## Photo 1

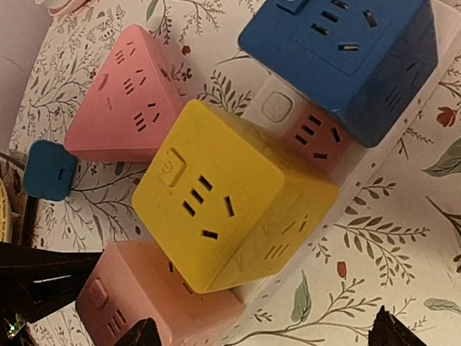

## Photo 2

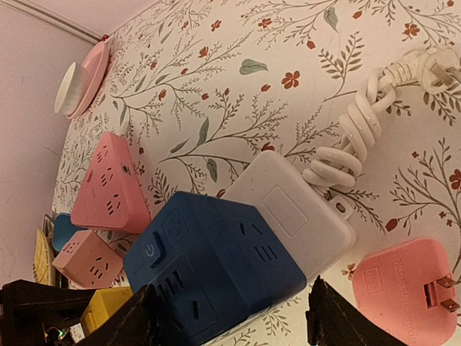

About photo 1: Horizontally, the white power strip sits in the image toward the right.
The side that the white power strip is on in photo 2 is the right.
